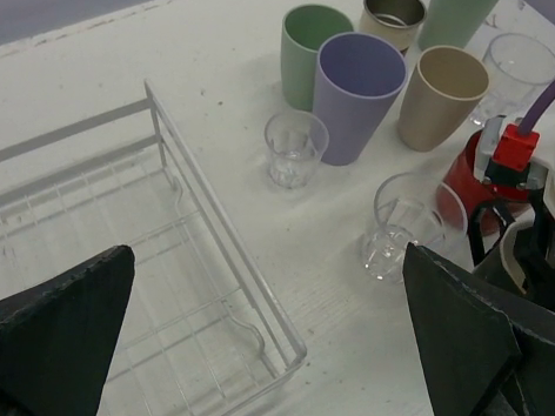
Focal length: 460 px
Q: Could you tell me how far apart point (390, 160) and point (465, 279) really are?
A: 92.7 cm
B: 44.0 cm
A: B: 44.0 cm
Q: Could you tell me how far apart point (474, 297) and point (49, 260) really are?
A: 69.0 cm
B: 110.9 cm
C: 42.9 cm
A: C: 42.9 cm
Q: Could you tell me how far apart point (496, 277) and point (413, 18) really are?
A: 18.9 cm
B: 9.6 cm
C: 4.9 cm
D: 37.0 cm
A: D: 37.0 cm
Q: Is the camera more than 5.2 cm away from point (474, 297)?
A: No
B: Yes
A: B: Yes
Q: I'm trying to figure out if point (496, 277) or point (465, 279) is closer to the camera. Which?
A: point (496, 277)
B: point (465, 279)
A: B: point (465, 279)
